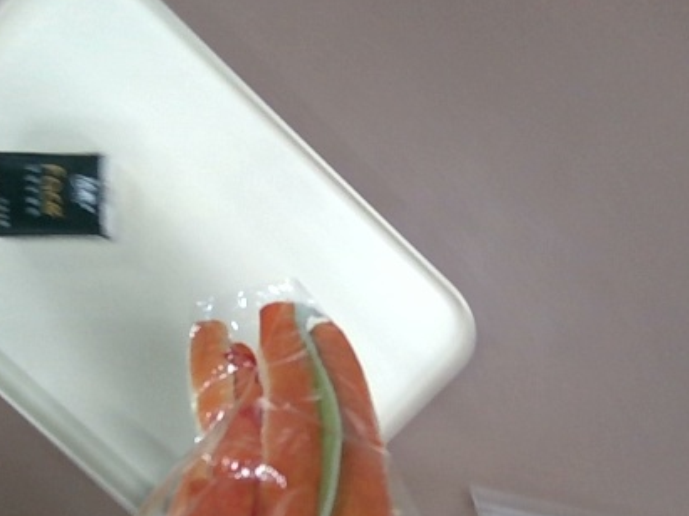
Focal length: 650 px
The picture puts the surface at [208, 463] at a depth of twelve centimetres.
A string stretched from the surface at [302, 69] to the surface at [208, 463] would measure thirty-six centimetres.
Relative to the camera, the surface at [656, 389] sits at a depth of forty-six centimetres.
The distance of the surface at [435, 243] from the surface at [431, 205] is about three centimetres.
